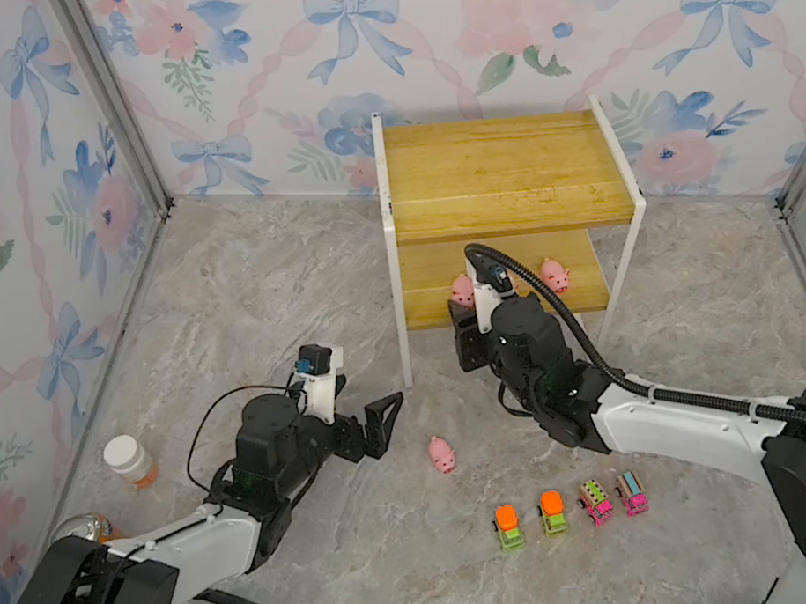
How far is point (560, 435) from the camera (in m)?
0.667
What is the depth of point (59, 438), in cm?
95.4
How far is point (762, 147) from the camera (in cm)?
116.5
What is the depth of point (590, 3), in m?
0.966
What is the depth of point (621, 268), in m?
0.812
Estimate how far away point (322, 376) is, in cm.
76.3
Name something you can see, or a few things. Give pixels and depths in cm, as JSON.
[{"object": "white cap orange bottle", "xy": [124, 455], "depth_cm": 83.6}, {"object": "green pink toy truck", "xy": [597, 503], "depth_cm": 84.8}]
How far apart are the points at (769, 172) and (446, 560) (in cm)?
90.1
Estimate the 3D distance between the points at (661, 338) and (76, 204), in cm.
92.5
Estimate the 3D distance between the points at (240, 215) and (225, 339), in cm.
26.5
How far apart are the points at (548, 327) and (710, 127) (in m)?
0.677
